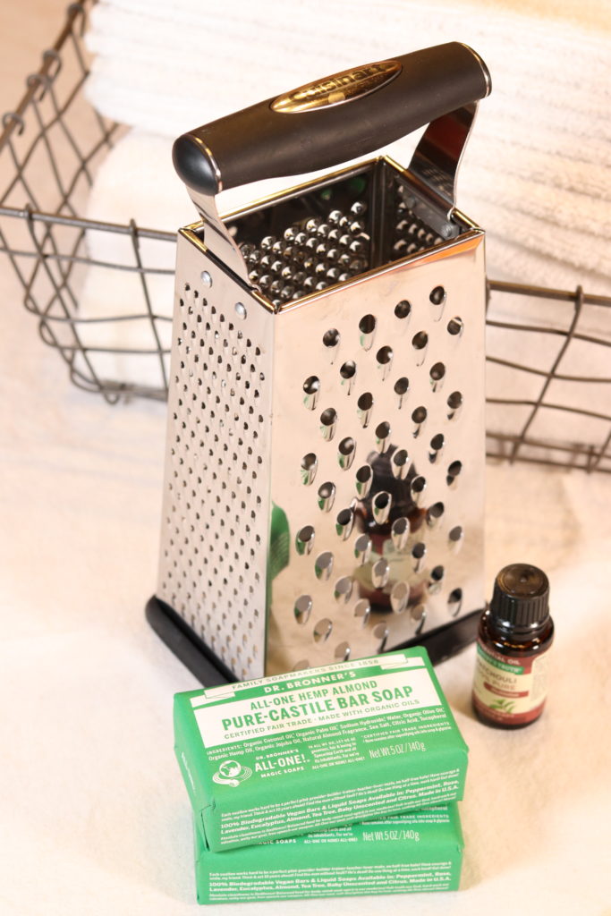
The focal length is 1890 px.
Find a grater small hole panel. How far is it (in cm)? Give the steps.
Pixel: (216, 475)
Edges: (187, 249), (238, 674)
Size in pixels = sqrt((238 - 187)^2 + (674 - 249)^2) = 428 px
Actual size ≈ 15.3 cm
Depth = focal length * actual size / size in pixels = 1890 * 15.3 / 428 = 67.6 cm
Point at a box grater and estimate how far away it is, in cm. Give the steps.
Pixel: (326, 381)
Edges: (294, 670), (368, 65)
Size in pixels = sqrt((368 - 294)^2 + (670 - 65)^2) = 610 px
Actual size ≈ 21.4 cm
Depth = focal length * actual size / size in pixels = 1890 * 21.4 / 610 = 66.3 cm
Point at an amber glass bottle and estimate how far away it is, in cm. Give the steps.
Pixel: (513, 649)
Edges: (504, 726), (524, 564)
Size in pixels = sqrt((524 - 504)^2 + (726 - 564)^2) = 163 px
Actual size ≈ 5.9 cm
Depth = focal length * actual size / size in pixels = 1890 * 5.9 / 163 = 68.4 cm
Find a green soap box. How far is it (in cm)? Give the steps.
Pixel: (317, 750)
Edges: (182, 771), (454, 725)
Size in pixels = sqrt((454 - 182)^2 + (771 - 725)^2) = 276 px
Actual size ≈ 9.4 cm
Depth = focal length * actual size / size in pixels = 1890 * 9.4 / 276 = 64.4 cm
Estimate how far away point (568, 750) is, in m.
0.697
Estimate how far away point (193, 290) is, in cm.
64.3
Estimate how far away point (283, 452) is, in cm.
63.8
